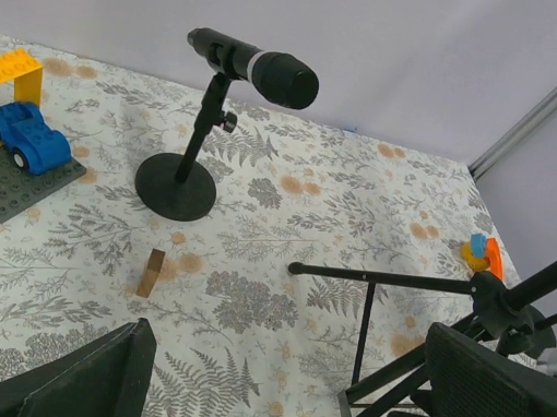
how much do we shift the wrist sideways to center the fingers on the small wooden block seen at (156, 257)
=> 14.8 centimetres left
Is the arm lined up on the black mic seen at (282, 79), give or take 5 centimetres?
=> No
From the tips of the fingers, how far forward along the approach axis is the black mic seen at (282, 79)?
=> 30.6 centimetres
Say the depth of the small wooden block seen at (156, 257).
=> 51.7 centimetres
